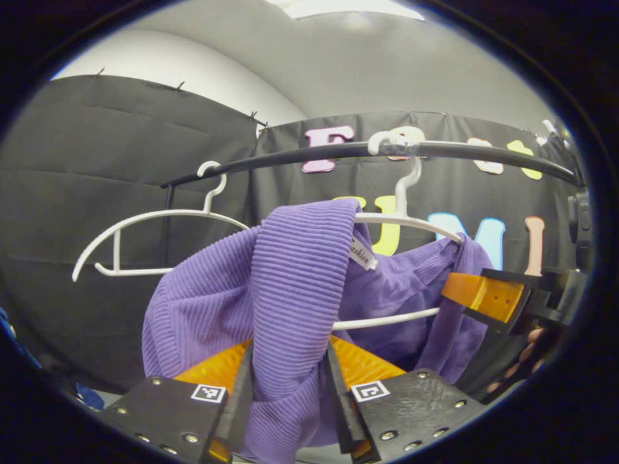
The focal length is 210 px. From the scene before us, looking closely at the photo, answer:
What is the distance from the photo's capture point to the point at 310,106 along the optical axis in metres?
2.79

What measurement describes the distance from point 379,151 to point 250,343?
197mm

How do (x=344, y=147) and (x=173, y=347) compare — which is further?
(x=344, y=147)

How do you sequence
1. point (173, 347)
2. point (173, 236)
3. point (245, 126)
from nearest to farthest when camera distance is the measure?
point (173, 347)
point (173, 236)
point (245, 126)

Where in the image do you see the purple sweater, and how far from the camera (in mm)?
[287, 283], 97 mm

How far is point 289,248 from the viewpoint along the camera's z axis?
0.10m

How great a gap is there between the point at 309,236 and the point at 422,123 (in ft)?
3.92

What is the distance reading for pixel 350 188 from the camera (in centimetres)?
95.5

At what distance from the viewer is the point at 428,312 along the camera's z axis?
155mm

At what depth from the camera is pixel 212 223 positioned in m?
0.96

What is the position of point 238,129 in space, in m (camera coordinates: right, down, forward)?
(-0.455, -0.792, 1.171)

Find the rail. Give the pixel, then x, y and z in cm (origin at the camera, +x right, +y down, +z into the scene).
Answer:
(320, 153), at (1.4, -9.5, 20.6)

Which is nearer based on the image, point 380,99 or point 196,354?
point 196,354

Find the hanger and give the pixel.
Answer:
[403, 223]

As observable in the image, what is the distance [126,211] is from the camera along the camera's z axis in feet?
1.94

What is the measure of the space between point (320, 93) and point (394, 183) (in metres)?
2.57

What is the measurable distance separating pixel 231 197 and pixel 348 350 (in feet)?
3.69

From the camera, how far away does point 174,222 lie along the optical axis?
0.78 m

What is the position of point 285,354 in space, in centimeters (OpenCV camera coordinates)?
(-0.9, 6.9, 8.4)

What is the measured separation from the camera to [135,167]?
62.1cm
